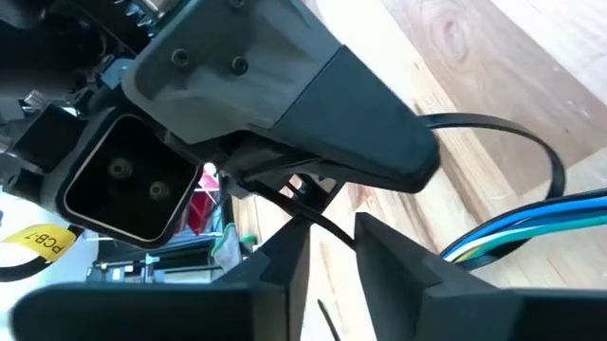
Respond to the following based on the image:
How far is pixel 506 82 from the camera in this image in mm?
144

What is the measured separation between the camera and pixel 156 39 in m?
0.08

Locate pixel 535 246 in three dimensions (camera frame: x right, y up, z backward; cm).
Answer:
(10.9, -3.5, -14.4)

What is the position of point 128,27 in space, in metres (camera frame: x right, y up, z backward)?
(-0.056, 0.046, -0.096)

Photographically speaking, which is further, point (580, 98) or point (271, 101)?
point (580, 98)

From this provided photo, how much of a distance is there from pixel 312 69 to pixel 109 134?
0.08 meters

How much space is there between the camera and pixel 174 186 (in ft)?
0.46

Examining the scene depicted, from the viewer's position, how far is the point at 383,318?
0.08 meters

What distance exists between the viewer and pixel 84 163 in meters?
0.11

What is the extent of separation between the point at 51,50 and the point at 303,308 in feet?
0.40

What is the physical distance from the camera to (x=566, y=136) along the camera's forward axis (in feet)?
0.40

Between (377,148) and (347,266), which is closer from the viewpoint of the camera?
(377,148)

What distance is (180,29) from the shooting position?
0.281ft

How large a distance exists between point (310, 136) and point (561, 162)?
0.359ft

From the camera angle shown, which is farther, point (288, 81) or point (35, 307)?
point (288, 81)

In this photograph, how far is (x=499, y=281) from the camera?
0.15 meters

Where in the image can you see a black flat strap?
(515,129)

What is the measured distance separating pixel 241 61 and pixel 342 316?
240 millimetres
